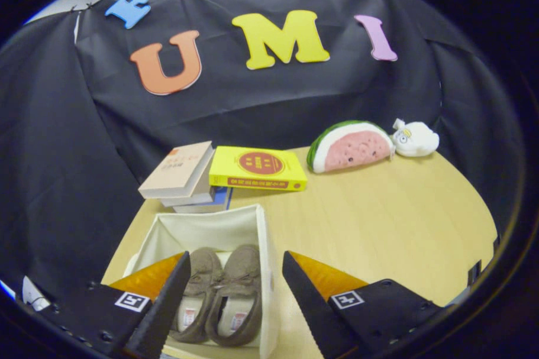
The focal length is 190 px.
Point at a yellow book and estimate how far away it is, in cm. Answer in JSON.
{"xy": [258, 168], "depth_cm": 51.4}
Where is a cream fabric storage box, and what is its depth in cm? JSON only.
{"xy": [265, 234], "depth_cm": 23.3}
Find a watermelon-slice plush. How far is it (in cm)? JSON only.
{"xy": [351, 146], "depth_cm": 48.6}
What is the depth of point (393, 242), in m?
0.275
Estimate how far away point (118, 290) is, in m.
0.067
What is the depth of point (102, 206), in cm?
71.1
